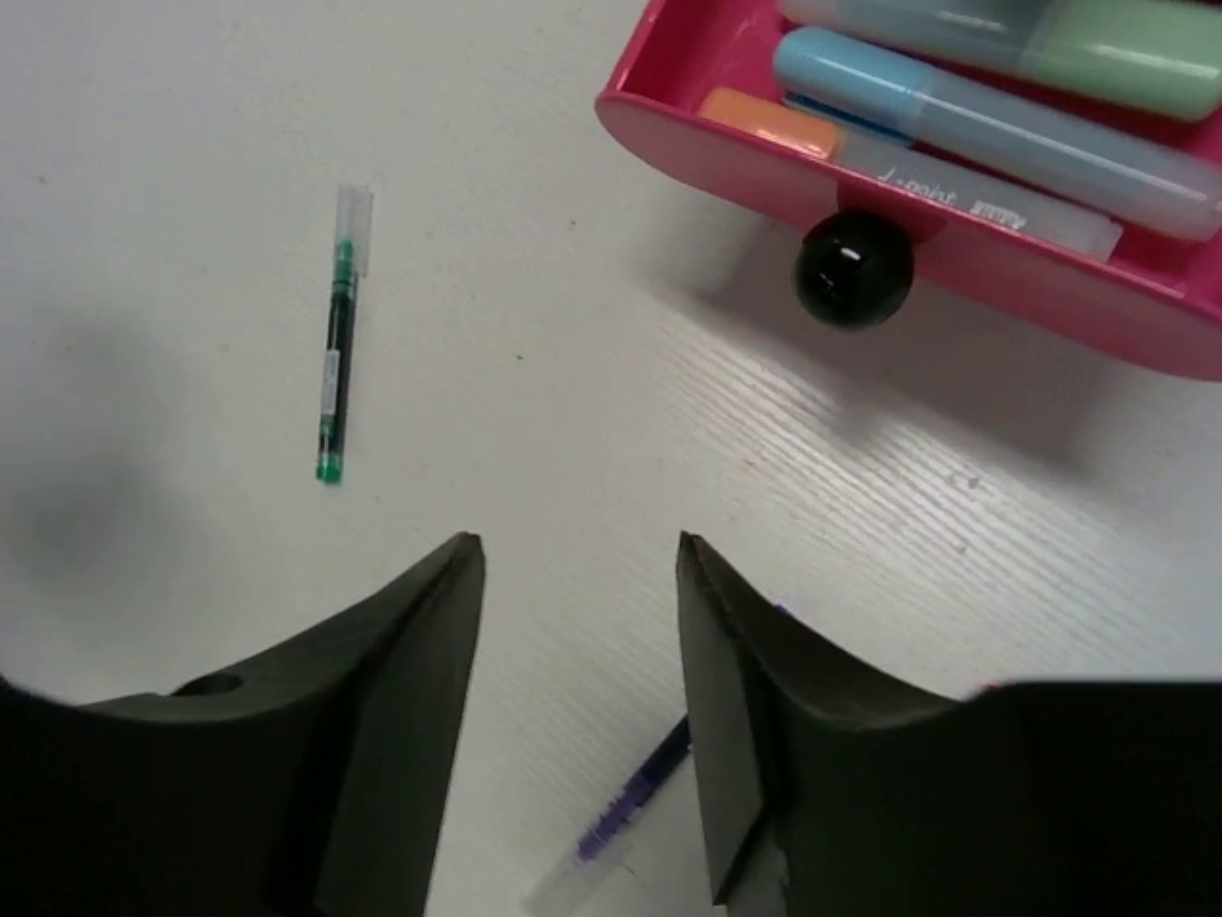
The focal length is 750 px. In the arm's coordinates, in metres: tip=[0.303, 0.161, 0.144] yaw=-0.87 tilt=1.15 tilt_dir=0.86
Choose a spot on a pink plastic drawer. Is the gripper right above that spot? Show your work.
Pink plastic drawer: at (1148, 306)
Where the gripper would land: (710, 599)
Error right in the picture ≈ 0.114 m
Error up in the picture ≈ 0.052 m
Picture right, in the arm's axes = (cos(yaw), sin(yaw)) = (cos(-0.87), sin(-0.87)) = (0.645, -0.764)
Picture up, in the arm's axes = (-sin(yaw), cos(yaw)) = (0.764, 0.645)
Move = error right × picture right + error up × picture up = 0.114 × (0.645, -0.764) + 0.052 × (0.764, 0.645) = (0.113, -0.054) m
Target = tip + move = (0.303, 0.161) + (0.113, -0.054) = (0.416, 0.107) m
Distance to move = √(0.113² + (-0.054)²) = 0.125 m
Lined up (within 0.02 m)? 0.125 ≥ 0.02, so no
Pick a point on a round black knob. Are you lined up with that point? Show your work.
Round black knob: at (854, 262)
Where the gripper would land: (710, 599)
Error right in the picture ≈ 0.056 m
Error up in the picture ≈ 0.074 m
Picture right, in the arm's axes = (cos(yaw), sin(yaw)) = (cos(-0.87), sin(-0.87)) = (0.645, -0.764)
Picture up, in the arm's axes = (-sin(yaw), cos(yaw)) = (0.764, 0.645)
Move = error right × picture right + error up × picture up = 0.056 × (0.645, -0.764) + 0.074 × (0.764, 0.645) = (0.093, 0.005) m
Target = tip + move = (0.303, 0.161) + (0.093, 0.005) = (0.396, 0.166) m
Distance to move = √(0.093² + 0.005²) = 0.093 m
Lined up (within 0.02 m)? 0.093 ≥ 0.02, so no
